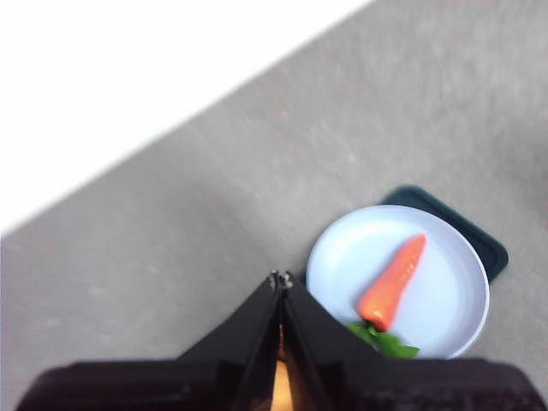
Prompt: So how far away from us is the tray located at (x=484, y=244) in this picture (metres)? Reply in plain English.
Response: Roughly 0.481 meters.

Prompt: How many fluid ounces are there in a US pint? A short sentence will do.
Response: There are 16 US fluid ounces in a US pint.

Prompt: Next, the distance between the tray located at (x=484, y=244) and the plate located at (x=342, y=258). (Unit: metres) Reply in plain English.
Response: It's about 0.173 meters.

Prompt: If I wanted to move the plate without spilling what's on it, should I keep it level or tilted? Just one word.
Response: Level

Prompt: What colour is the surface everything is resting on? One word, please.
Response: Grey

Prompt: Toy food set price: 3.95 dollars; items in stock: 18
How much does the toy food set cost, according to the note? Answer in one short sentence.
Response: The toy food set costs 3.95 dollars.

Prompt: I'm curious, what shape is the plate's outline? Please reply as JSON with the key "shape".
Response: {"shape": "round"}

